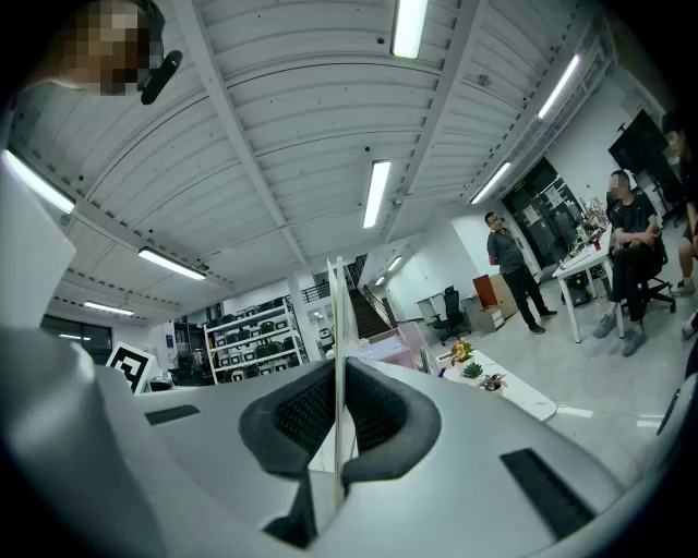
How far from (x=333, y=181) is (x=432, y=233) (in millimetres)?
2916

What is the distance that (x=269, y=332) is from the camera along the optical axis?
10.042ft

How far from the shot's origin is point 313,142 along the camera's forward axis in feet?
4.619

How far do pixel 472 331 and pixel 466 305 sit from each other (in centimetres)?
57.7

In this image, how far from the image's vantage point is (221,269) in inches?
113.03

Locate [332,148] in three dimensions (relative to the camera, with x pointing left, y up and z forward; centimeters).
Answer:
(16.5, 141.3, 154.8)

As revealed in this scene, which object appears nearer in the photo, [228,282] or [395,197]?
[395,197]

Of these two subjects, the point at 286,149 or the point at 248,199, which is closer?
the point at 286,149

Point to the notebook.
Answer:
[338,305]

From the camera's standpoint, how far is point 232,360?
289.1cm

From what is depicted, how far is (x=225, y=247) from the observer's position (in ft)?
6.871

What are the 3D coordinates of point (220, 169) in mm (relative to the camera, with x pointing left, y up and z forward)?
(1287, 1095, 1257)

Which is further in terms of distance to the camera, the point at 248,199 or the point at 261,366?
the point at 261,366

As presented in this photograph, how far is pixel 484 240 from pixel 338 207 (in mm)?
3255

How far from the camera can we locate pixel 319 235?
3.119 m

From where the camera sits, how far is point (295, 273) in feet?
12.243

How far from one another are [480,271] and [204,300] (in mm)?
6472

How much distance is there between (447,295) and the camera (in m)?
3.176
